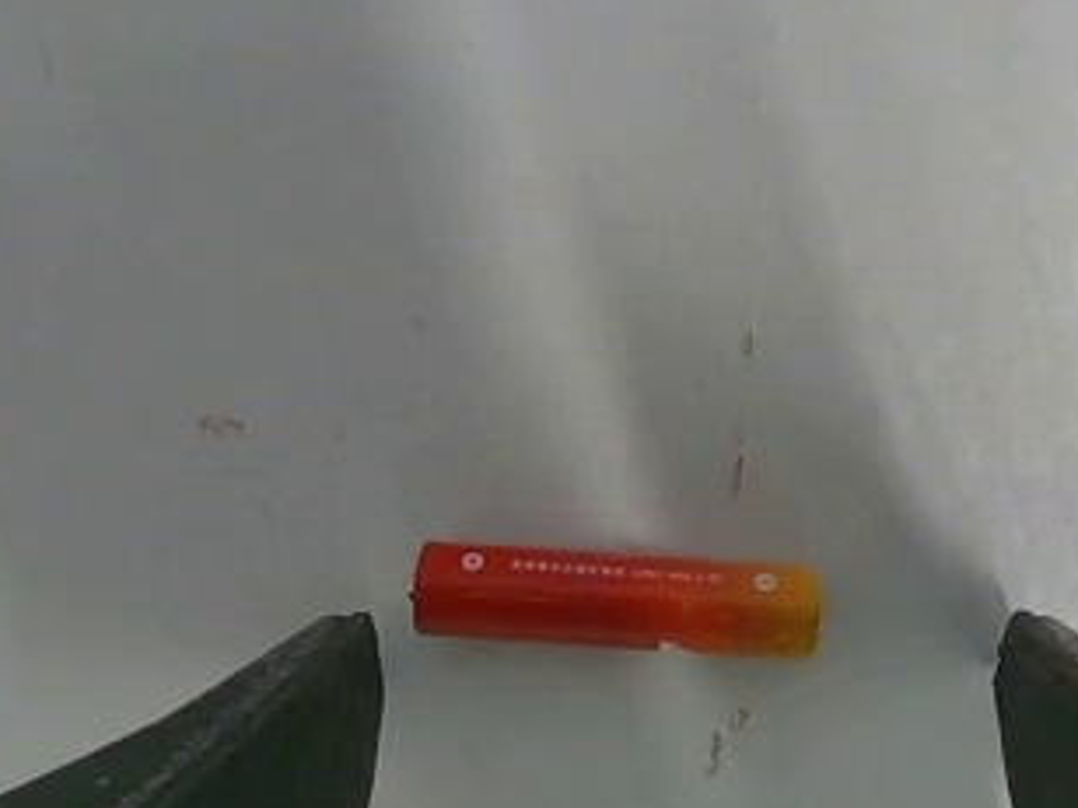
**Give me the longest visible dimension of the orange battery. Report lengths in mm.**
around 44 millimeters

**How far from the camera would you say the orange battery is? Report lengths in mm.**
around 150 millimeters

